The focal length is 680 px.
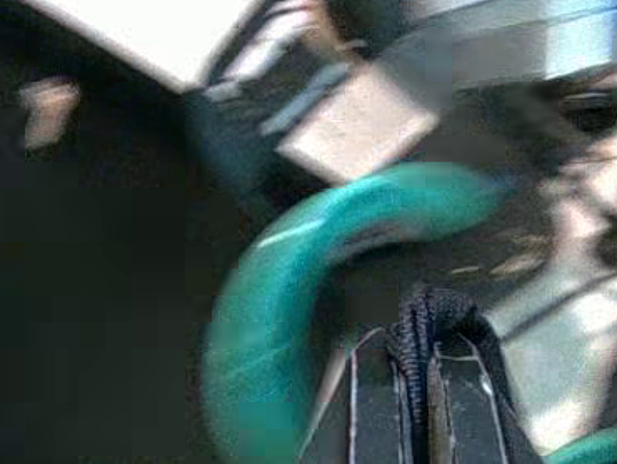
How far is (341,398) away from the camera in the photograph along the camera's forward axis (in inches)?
3.38

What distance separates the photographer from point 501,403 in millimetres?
82

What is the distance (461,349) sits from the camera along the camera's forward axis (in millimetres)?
91

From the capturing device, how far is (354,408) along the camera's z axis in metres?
0.083

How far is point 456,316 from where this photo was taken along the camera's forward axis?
0.318 feet

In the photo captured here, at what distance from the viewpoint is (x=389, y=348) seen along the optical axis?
0.303ft
